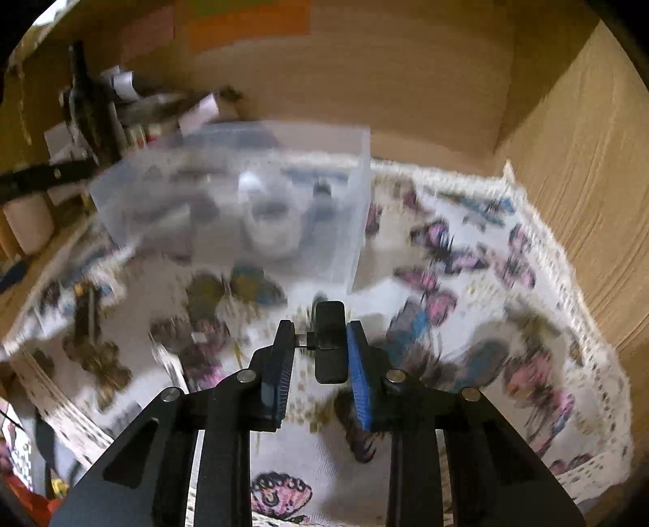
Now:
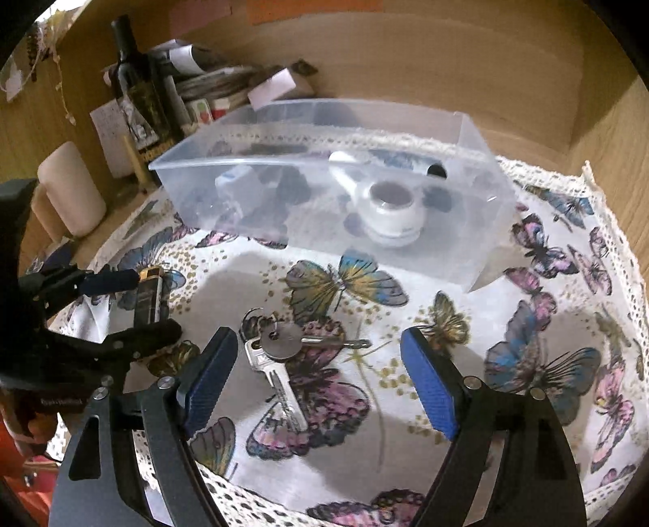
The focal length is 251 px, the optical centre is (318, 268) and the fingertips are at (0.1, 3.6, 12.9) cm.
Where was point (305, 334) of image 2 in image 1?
[195, 332]
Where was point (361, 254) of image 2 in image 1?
[250, 263]
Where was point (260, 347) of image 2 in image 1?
[161, 344]
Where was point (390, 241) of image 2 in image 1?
[270, 251]
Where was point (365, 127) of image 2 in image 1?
[280, 149]
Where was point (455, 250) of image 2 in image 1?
[334, 256]
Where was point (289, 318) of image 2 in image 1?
[186, 320]
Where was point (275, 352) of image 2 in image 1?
[172, 348]
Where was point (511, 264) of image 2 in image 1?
[403, 265]
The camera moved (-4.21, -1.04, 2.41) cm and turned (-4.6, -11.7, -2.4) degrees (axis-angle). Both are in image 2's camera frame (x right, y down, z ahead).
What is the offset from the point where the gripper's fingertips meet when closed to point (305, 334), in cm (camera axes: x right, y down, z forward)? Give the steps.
In image 1: (195, 332)
Lens distortion: too large to triangulate
Depth ≈ 13.9 cm
Right of the camera = (x − centre x) × depth ÷ focal length = (305 − 318) × 13.9 ÷ 251 = -0.7 cm
Down from the camera = (y − centre y) × depth ÷ focal length = (334 − 268) × 13.9 ÷ 251 = 3.7 cm
From the fingertips = (right, down, depth) − fingertips = (-0.7, 3.7, 13.9) − (0.1, 3.6, 12.9) = (-0.8, 0.1, 1.0) cm
Would closing now pinch that exact spot? maybe
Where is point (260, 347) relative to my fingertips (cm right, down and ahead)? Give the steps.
In image 1: (161, 344)
Lens distortion: too large to triangulate
Depth ≈ 13.6 cm
Right of the camera ≈ -3.3 cm
Down from the camera ≈ 4.5 cm
From the fingertips = (right, down, depth) − fingertips = (-3.3, 4.5, 13.6) − (0.1, 3.6, 12.9) = (-3.4, 0.9, 0.7) cm
Would closing now pinch that exact spot? maybe
